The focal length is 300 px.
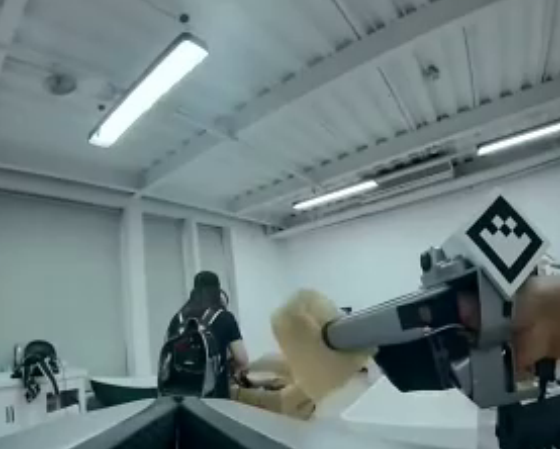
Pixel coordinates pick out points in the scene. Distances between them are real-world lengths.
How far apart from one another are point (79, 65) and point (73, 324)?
244.6 centimetres

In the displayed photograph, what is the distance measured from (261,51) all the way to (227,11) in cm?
43.7

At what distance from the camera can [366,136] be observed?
3542 mm

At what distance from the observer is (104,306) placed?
2.850m

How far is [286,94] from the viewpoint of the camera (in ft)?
7.815

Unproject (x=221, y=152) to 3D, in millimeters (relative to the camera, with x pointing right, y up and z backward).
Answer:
(-607, 788, -3263)

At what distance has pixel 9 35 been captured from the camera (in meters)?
1.036

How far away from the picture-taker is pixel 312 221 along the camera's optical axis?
5.437 metres

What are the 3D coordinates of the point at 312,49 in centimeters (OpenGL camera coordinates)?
(28.5, 123.1, -211.3)

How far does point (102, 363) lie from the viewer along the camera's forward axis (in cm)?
264.7

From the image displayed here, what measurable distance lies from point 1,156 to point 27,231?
0.801m

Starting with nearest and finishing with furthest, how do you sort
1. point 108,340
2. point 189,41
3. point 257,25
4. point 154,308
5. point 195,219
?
point 189,41 → point 257,25 → point 108,340 → point 154,308 → point 195,219

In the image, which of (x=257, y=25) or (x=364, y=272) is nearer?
(x=257, y=25)

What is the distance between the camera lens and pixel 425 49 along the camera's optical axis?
7.479 ft

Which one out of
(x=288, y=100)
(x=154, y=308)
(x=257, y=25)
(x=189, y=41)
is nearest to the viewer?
(x=189, y=41)

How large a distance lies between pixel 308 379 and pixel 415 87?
3.087 m

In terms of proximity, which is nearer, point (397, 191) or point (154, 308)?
point (154, 308)

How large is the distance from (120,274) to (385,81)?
3307 mm

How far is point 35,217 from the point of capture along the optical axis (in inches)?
94.84

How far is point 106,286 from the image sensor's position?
2940 millimetres

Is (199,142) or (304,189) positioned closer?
(199,142)

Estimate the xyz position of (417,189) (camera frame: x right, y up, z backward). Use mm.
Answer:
(1997, 510, -4570)

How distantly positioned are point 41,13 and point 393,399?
10.575 ft
